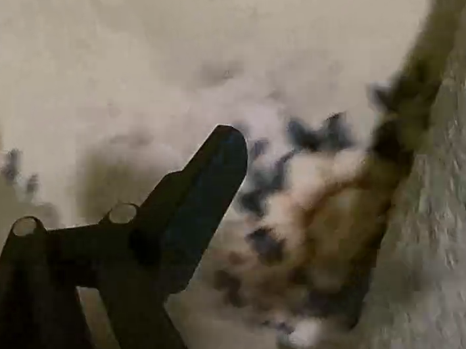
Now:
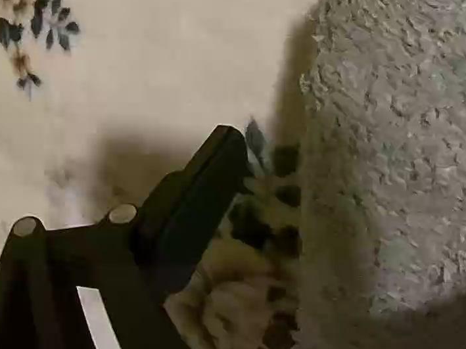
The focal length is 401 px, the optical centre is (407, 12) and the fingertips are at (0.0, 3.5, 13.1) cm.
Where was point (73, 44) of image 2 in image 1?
out of view
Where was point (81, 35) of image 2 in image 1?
out of view
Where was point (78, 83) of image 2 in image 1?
[276, 0]
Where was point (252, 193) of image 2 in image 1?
[399, 114]
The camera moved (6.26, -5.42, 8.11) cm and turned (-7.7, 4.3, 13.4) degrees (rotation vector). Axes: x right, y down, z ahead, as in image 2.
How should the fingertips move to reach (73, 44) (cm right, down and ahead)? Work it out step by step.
Match in image 1: out of view, so can't triangulate
Estimated depth ≈ 15.5 cm
Right of the camera ≈ -17.4 cm
Down from the camera ≈ 1.7 cm
From the fingertips = (right, down, depth) − fingertips = (-17.4, 1.7, 15.5) − (0.0, 3.5, 13.1) = (-17.4, -1.8, 2.4) cm
Between the fingers? no
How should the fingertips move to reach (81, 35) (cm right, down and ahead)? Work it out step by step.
Match in image 1: out of view, so can't triangulate
Estimated depth ≈ 15.6 cm
Right of the camera ≈ -16.8 cm
Down from the camera ≈ 1.2 cm
From the fingertips = (right, down, depth) − fingertips = (-16.8, 1.2, 15.6) − (0.0, 3.5, 13.1) = (-16.8, -2.3, 2.5) cm
Between the fingers? no
